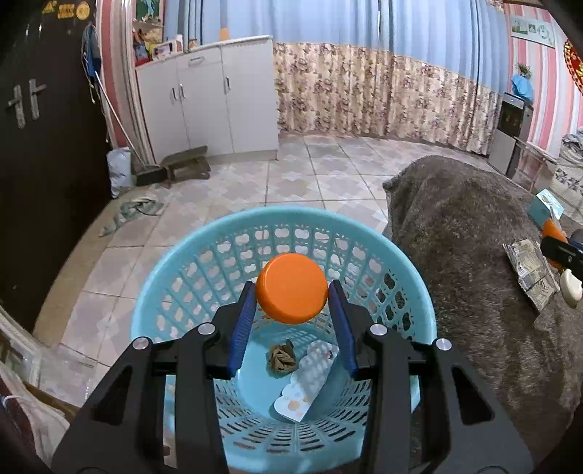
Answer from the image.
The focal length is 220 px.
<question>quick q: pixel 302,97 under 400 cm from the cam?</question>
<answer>yep</answer>
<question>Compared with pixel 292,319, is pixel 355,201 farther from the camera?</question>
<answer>yep</answer>
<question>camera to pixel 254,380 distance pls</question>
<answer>approx. 30.4 cm</answer>
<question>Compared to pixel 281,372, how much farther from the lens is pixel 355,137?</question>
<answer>approx. 174.6 cm</answer>
